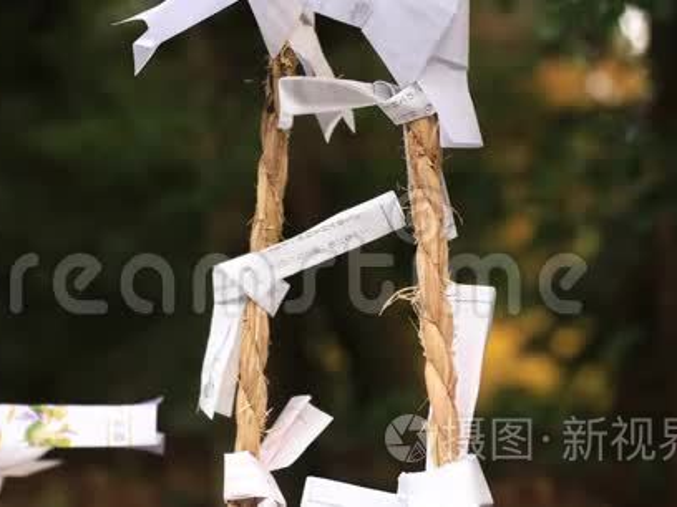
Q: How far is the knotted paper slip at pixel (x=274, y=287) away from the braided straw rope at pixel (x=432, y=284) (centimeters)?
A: Roughly 6.3 cm.
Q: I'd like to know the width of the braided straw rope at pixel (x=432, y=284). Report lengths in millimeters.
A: Around 10 mm, I'd say.
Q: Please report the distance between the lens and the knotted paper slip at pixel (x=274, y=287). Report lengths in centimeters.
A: The knotted paper slip at pixel (x=274, y=287) sits about 64.0 cm away.
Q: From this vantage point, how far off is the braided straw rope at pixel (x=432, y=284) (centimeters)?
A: It's roughly 61.8 cm from the lens.
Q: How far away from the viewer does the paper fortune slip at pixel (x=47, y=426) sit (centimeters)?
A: Its depth is about 69.5 cm.
